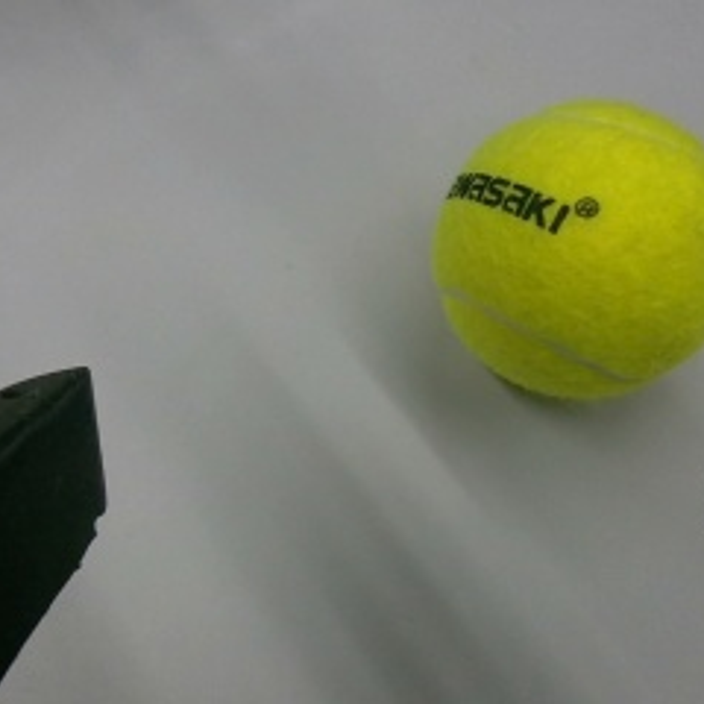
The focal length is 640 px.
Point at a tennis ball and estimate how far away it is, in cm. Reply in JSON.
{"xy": [591, 242], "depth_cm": 11.6}
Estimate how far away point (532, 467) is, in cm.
16.2
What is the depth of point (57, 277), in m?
0.180
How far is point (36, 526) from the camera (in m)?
0.069
